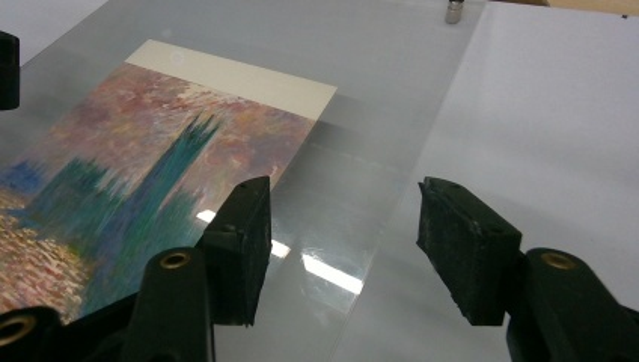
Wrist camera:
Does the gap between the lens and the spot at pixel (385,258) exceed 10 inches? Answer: No
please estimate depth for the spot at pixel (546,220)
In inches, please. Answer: 5.4 inches
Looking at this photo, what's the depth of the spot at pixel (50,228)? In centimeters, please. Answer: 13.5 centimeters
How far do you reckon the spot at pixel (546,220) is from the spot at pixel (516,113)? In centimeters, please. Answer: 5.4 centimeters
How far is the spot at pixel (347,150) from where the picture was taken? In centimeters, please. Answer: 17.0 centimeters
